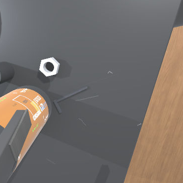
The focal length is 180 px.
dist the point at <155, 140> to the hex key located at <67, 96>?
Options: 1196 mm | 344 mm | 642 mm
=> 1196 mm
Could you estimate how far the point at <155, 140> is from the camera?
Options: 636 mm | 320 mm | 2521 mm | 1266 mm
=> 1266 mm
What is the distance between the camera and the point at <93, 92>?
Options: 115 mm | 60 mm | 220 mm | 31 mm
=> 220 mm
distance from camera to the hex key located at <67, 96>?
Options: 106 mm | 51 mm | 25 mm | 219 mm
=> 219 mm
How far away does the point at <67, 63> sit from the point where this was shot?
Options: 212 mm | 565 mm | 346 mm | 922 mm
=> 212 mm
